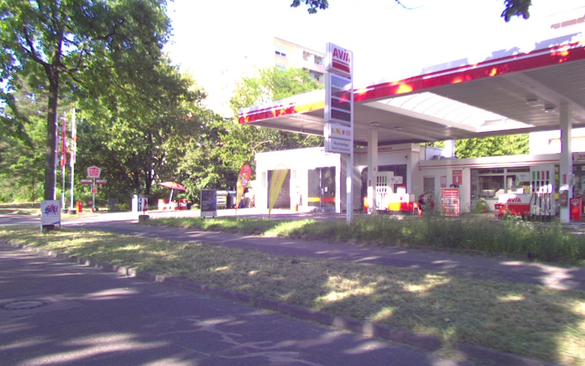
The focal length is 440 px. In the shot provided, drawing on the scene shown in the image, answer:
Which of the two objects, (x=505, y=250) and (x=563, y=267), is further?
(x=505, y=250)

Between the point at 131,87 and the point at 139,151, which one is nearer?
the point at 131,87

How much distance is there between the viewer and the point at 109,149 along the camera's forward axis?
106 feet

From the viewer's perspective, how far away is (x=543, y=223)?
10184 millimetres

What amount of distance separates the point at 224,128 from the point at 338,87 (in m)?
28.7

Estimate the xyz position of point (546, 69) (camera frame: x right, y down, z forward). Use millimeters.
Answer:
(7563, -3305, 13132)

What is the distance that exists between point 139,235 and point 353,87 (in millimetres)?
8622

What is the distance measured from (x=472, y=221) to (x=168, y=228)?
11.3m

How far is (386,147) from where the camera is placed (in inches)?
1128

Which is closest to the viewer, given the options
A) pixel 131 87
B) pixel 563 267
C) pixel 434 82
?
pixel 563 267

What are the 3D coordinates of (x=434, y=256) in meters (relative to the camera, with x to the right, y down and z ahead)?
(3.22, 1.62, 10.00)

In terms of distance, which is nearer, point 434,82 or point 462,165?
point 434,82

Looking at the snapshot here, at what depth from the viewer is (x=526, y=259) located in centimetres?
923

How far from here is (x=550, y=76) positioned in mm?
14027

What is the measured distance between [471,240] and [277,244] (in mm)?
5043

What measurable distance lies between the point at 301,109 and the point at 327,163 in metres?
11.1

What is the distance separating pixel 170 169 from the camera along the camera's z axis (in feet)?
117

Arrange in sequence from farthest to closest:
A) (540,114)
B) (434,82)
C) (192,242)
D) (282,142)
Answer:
(282,142)
(540,114)
(434,82)
(192,242)

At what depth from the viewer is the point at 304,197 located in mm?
31459

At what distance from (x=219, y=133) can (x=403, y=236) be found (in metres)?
31.6

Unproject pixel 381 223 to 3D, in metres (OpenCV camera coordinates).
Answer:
(2.64, 1.18, 13.05)

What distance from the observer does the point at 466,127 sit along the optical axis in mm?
24588

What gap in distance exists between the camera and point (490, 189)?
25289 millimetres
